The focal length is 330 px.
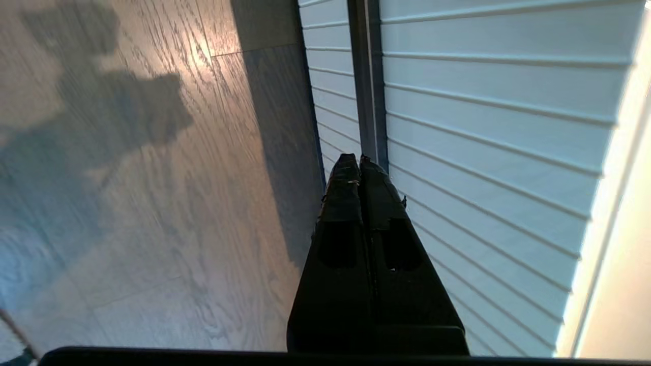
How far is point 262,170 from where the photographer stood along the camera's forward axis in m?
0.518

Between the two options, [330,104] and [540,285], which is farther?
[330,104]

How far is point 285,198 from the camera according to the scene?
0.554 metres

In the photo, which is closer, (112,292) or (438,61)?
(438,61)

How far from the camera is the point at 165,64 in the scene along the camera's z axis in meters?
0.410

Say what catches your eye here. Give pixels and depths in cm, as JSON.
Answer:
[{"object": "handle", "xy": [367, 77], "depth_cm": 23.9}]

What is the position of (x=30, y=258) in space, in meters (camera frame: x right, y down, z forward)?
(-0.384, 0.098, 0.419)

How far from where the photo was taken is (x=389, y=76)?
0.773 ft

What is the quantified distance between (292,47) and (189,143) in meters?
0.200

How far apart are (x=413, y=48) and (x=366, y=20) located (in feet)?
0.133

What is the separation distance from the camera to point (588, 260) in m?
0.156

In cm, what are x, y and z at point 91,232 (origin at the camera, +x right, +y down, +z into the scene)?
(-32.0, 6.8, 44.0)

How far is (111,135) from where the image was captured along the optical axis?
411mm

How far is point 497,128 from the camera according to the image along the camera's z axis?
171 millimetres

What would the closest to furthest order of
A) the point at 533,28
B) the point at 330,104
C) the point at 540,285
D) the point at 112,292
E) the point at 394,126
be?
1. the point at 533,28
2. the point at 540,285
3. the point at 394,126
4. the point at 330,104
5. the point at 112,292

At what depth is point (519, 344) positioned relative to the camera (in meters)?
0.204

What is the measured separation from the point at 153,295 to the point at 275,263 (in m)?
0.200

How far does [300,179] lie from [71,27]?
34.9 centimetres
